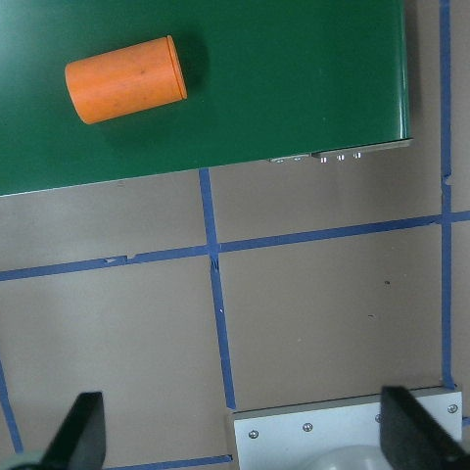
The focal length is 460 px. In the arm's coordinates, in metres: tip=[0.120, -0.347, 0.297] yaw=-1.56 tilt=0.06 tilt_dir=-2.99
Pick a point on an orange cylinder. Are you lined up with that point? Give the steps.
Orange cylinder: at (132, 78)
Spot straight below the gripper: (215, 241)
Offset right in the image ≈ -0.060 m
Offset up in the image ≈ 0.142 m
Image right, in the arm's axes = (cos(yaw), sin(yaw)) = (cos(-1.56), sin(-1.56)) = (0.011, -1.000)
Image up, in the arm's axes = (-sin(yaw), cos(yaw)) = (1.000, 0.011)
Move = offset right × image right + offset up × image up = -0.060 × (0.011, -1.000) + 0.142 × (1.000, 0.011) = (0.141, 0.062) m
Target = tip + move = (0.120, -0.347) + (0.141, 0.062) = (0.261, -0.285) m
Length of the move = √(0.141² + 0.062²) = 0.154 m
Lined up (within 0.02 m)? 0.154 ≥ 0.02, so no
